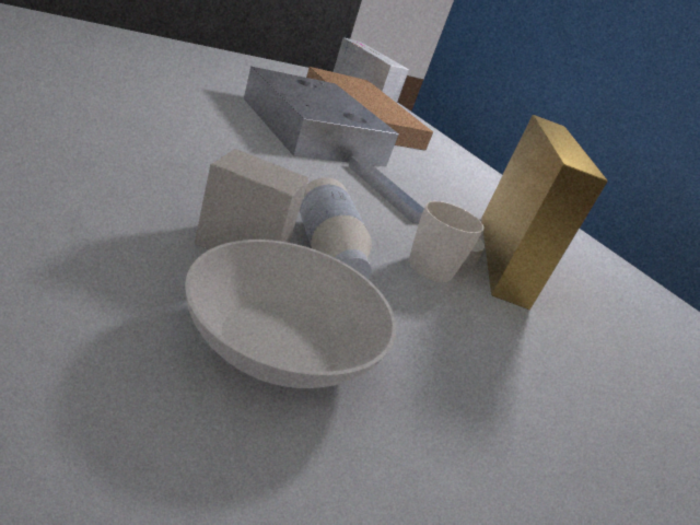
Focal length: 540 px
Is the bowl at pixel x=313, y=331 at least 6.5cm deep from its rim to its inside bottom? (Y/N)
N
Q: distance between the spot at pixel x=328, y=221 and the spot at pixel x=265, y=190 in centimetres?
~6.8cm
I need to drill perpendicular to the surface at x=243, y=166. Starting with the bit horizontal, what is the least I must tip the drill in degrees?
~90 deg
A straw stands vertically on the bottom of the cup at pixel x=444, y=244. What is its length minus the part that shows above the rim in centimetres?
~5.7cm
